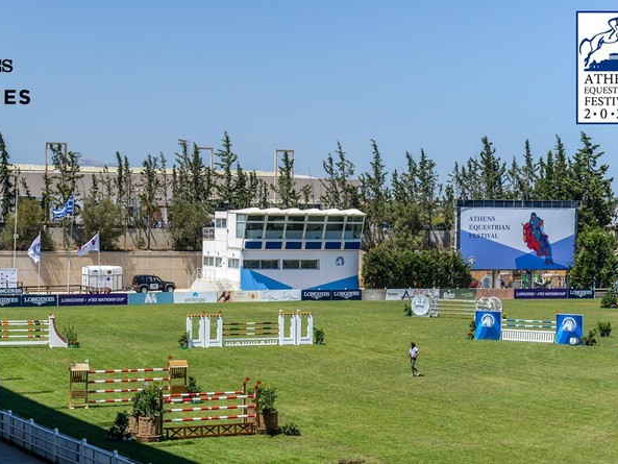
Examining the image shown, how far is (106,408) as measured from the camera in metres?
36.8

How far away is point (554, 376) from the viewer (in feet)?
154

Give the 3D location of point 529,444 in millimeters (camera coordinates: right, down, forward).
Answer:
(6495, 6253, 33246)

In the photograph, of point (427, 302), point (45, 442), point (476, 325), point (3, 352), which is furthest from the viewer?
point (427, 302)

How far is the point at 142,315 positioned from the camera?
71.2 m

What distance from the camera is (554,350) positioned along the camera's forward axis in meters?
55.7

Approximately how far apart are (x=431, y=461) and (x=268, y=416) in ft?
18.0

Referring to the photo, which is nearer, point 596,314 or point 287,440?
point 287,440

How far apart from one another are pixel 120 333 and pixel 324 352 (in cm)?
1267

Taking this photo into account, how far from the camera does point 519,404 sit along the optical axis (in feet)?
133

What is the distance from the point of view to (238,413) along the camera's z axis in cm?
3633

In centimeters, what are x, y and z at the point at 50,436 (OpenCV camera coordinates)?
(-629, 497, 2722)

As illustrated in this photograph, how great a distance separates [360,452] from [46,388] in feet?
46.8

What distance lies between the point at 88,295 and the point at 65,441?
172 ft

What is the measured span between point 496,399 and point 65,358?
753 inches

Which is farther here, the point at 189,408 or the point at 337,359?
the point at 337,359

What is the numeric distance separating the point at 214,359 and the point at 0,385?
11.7 metres

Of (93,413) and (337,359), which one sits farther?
(337,359)

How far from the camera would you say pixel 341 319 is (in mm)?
70766

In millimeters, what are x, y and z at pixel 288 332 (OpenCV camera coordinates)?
(-1134, 5438, 61085)

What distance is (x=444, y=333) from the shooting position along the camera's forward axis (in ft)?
208

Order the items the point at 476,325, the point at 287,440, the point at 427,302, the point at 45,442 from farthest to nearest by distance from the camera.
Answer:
the point at 427,302, the point at 476,325, the point at 287,440, the point at 45,442

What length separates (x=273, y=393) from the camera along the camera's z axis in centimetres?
3364
